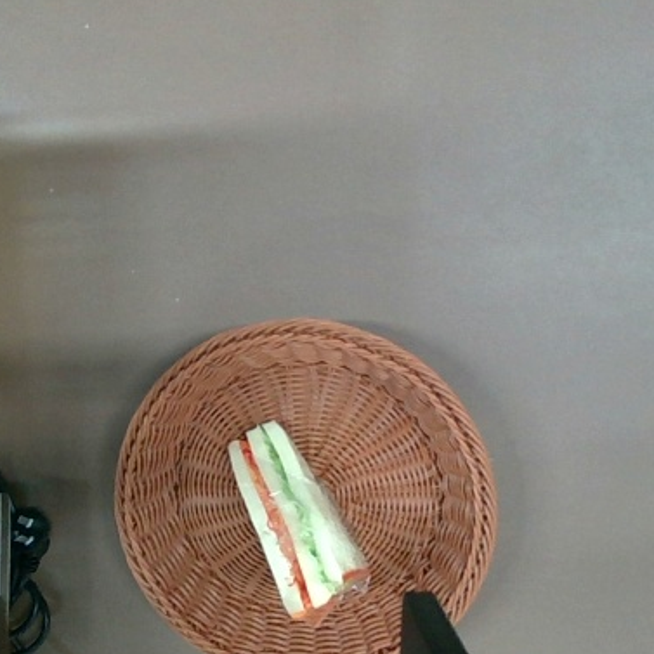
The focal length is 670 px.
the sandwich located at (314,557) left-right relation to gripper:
Right.
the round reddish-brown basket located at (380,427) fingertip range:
37.7 cm.
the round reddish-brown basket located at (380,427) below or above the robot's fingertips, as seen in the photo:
Above.
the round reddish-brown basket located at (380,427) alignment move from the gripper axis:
Right: 8.0 cm, then down: 4.9 cm.
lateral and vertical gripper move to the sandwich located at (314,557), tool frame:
Right: 2.5 cm, then down: 11.9 cm.
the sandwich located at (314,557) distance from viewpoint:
45.8 cm.
